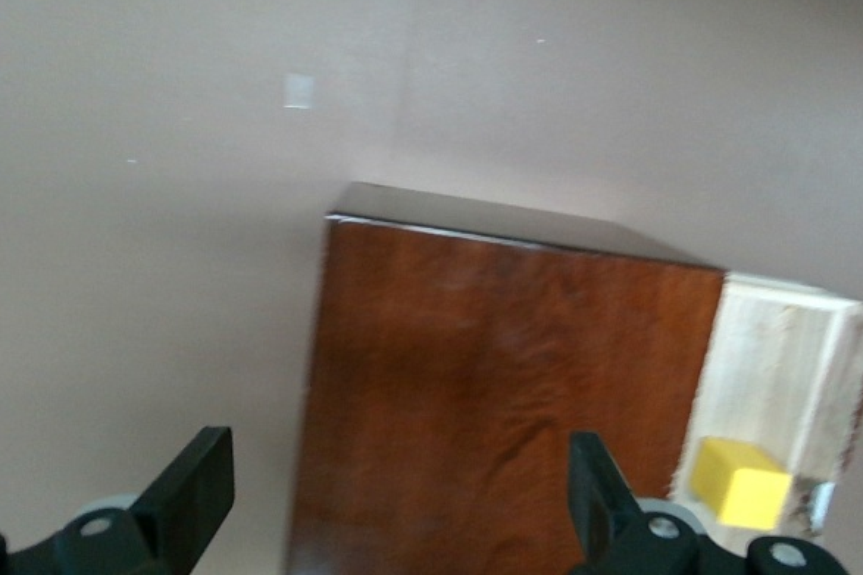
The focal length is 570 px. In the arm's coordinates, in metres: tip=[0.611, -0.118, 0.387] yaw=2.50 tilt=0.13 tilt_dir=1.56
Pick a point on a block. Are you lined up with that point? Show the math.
Block: pixel (740, 483)
Going straight down, the gripper lands at: (398, 275)
Error right in the picture ~ 0.256 m
Error up in the picture ~ -0.188 m
Picture right, in the arm's axes = (cos(yaw), sin(yaw)) = (cos(2.50), sin(2.50)) = (-0.801, 0.598)
Picture up, in the arm's axes = (-sin(yaw), cos(yaw)) = (-0.598, -0.801)
Move = error right * picture right + error up * picture up = 0.256 * (-0.801, 0.598) + (-0.188) * (-0.598, -0.801) = (-0.093, 0.304) m
New position = tip + move = (0.611, -0.118) + (-0.093, 0.304) = (0.518, 0.186) m
Distance to move = sqrt((-0.093)**2 + 0.304**2) = 0.318 m
Lined up (within 0.02 m)? 0.318 >= 0.02, so no
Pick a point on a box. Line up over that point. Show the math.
Box: pixel (507, 371)
Going straight down, the gripper lands at: (398, 275)
Error right in the picture ~ 0.067 m
Error up in the picture ~ -0.065 m
Picture right, in the arm's axes = (cos(yaw), sin(yaw)) = (cos(2.50), sin(2.50)) = (-0.801, 0.598)
Picture up, in the arm's axes = (-sin(yaw), cos(yaw)) = (-0.598, -0.801)
Move = error right * picture right + error up * picture up = 0.067 * (-0.801, 0.598) + (-0.065) * (-0.598, -0.801) = (-0.015, 0.092) m
New position = tip + move = (0.611, -0.118) + (-0.015, 0.092) = (0.596, -0.026) m
Distance to move = sqrt((-0.015)**2 + 0.092**2) = 0.093 m
Lined up before the move (within 0.02 m)? 0.093 >= 0.02, so no
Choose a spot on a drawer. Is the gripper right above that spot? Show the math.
Drawer: pixel (785, 371)
Going straight down, the gripper lands at: (398, 275)
Error right in the picture ~ 0.315 m
Error up in the picture ~ -0.118 m
Picture right, in the arm's axes = (cos(yaw), sin(yaw)) = (cos(2.50), sin(2.50)) = (-0.801, 0.598)
Picture up, in the arm's axes = (-sin(yaw), cos(yaw)) = (-0.598, -0.801)
Move = error right * picture right + error up * picture up = 0.315 * (-0.801, 0.598) + (-0.118) * (-0.598, -0.801) = (-0.182, 0.283) m
New position = tip + move = (0.611, -0.118) + (-0.182, 0.283) = (0.429, 0.165) m
Distance to move = sqrt((-0.182)**2 + 0.283**2) = 0.336 m
Lined up (within 0.02 m)? 0.336 >= 0.02, so no
